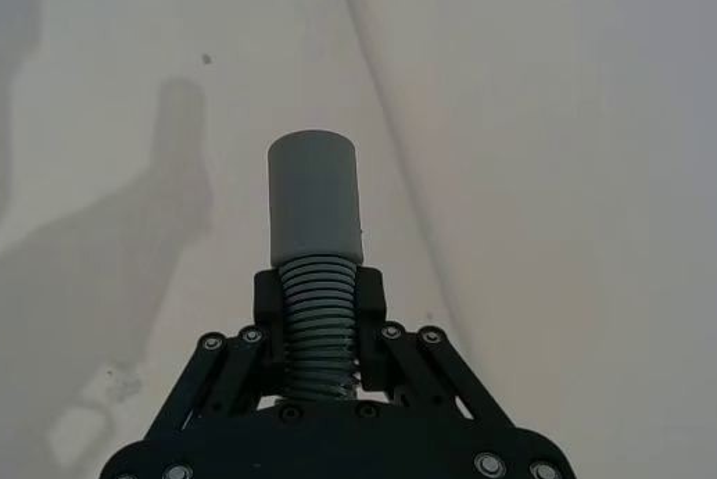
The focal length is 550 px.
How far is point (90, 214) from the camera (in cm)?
24.0
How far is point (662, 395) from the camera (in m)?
0.379
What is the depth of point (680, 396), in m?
0.371
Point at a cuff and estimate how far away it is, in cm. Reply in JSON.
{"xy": [318, 197], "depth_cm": 16.6}
